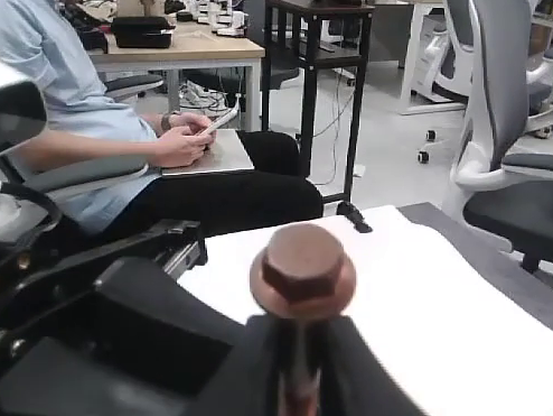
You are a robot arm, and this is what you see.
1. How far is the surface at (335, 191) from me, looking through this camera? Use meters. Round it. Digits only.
2.4
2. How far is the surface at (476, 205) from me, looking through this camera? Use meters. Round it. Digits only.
1.5
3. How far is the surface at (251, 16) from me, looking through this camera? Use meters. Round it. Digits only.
2.3
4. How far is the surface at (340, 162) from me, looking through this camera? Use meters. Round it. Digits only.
2.6
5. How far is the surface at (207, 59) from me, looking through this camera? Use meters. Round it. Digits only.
1.7
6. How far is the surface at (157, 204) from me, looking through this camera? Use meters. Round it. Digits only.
1.2
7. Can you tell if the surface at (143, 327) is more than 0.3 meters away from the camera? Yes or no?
No.
